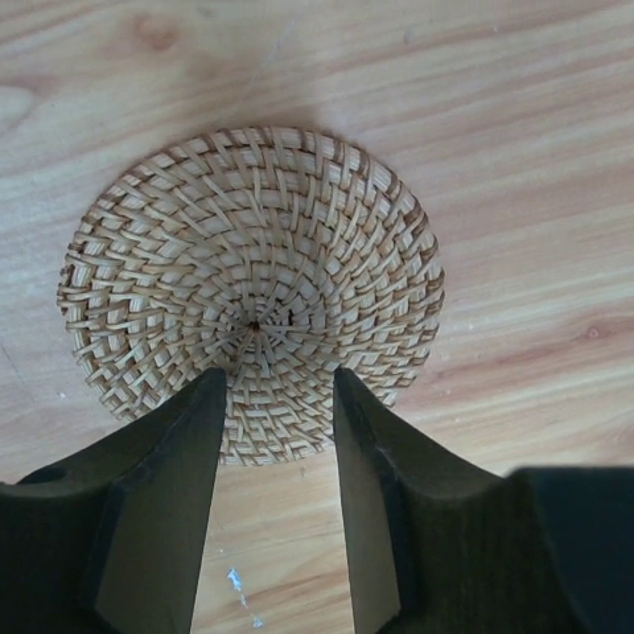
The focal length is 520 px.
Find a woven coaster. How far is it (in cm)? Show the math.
Location: (266, 254)
Edges: (83, 216), (423, 362)
Apparent size = sqrt((423 - 83)^2 + (362 - 216)^2) = 370 px
Actual size ≈ 10.5 cm
Distance from the camera = focal length * actual size / apparent size = 520 * 10.5 / 370 = 14.8 cm
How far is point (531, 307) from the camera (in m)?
0.162
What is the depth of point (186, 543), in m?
0.099
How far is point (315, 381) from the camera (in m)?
0.156
